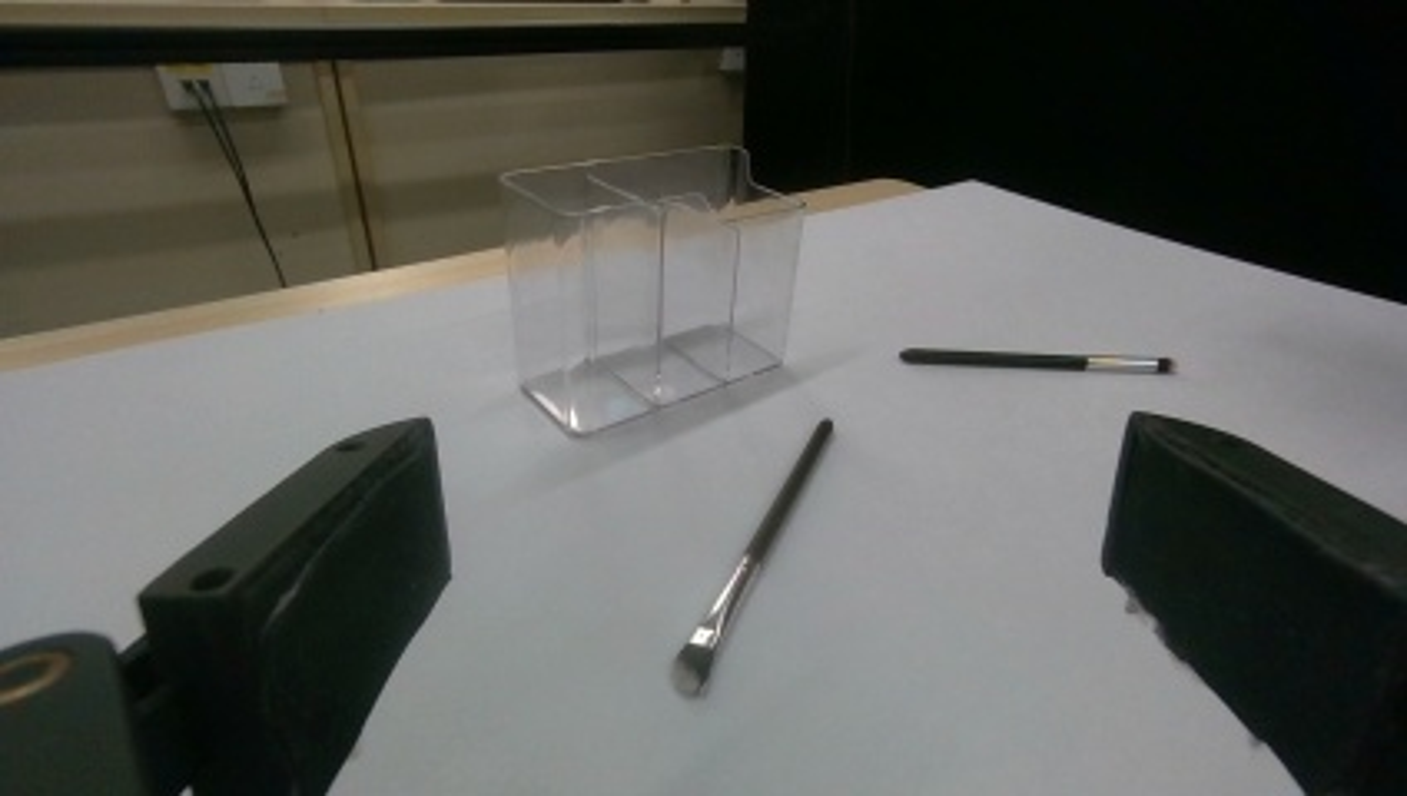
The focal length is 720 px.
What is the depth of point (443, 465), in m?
0.293
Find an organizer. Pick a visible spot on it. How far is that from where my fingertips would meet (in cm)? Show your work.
Where the fingertips would meet: pixel (765, 445), depth ≈ 11.4 cm
Organizer: pixel (652, 283), depth ≈ 29.6 cm
Forward = object depth − fingertip depth = 29.6 − 11.4 = 18.2 cm
Right of the fingertips ≈ -3.1 cm
Down from the fingertips ≈ -5.4 cm
Distance = √(forward² + right² + down²) = √(18.2² + (-3.1)² + (-5.4)²) = 19.2 cm
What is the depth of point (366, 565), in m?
0.073
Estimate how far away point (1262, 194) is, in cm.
94.4
